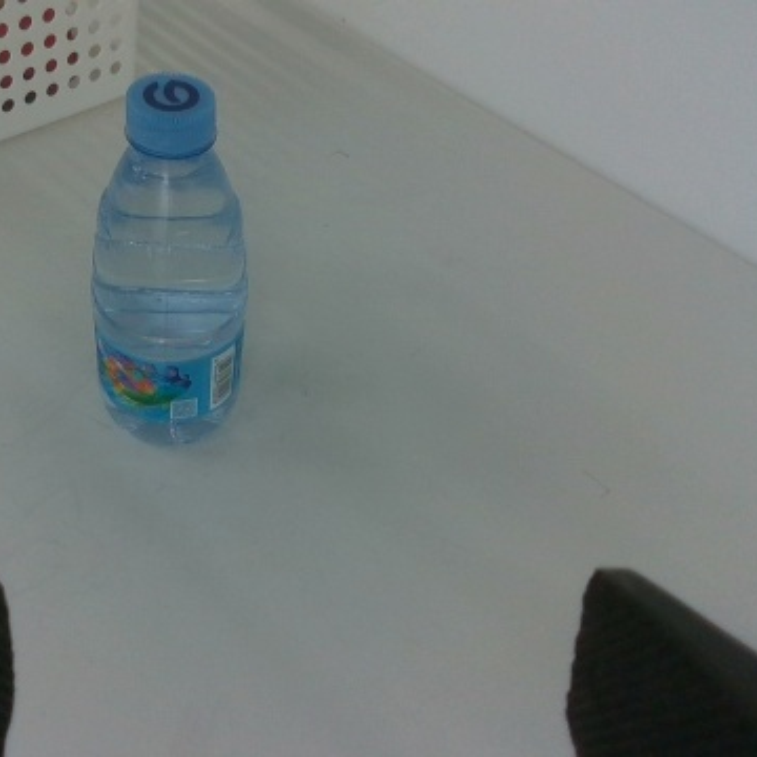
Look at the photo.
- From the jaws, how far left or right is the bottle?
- left: 0.036 m
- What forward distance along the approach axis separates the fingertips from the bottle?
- about 0.244 m
